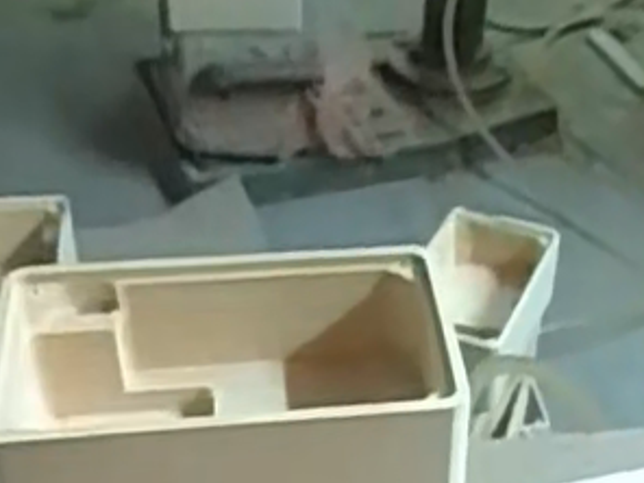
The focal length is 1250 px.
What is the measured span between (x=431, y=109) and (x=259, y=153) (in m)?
0.196

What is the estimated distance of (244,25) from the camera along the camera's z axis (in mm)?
1235

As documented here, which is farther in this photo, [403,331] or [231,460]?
[403,331]

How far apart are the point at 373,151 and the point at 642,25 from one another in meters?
0.442

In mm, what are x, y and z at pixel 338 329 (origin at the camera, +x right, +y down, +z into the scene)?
(5, 27, 387)

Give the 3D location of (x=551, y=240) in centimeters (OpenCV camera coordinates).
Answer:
(14.5, -0.1, 78.6)

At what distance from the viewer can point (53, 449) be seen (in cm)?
32.2

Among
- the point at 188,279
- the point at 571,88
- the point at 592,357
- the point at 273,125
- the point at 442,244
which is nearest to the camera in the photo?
the point at 188,279

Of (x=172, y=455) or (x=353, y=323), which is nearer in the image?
(x=172, y=455)

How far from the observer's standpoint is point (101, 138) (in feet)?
4.277

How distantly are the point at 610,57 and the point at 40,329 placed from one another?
1.290 m

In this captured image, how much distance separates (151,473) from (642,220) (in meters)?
1.016

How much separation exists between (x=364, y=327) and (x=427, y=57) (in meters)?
1.034

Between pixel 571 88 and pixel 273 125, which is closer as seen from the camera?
pixel 273 125

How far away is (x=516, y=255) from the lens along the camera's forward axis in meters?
0.805

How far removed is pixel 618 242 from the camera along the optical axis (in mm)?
1243

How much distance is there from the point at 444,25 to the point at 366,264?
39.30 inches

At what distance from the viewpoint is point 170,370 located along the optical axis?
0.396 m

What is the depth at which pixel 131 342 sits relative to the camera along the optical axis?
389 millimetres

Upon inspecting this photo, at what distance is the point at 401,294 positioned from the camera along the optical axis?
37.7 centimetres

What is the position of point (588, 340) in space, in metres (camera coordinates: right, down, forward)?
(0.239, 0.088, 1.103)

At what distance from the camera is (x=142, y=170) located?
4.343 ft

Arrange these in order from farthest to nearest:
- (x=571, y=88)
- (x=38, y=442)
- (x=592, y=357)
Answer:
(x=571, y=88) → (x=592, y=357) → (x=38, y=442)
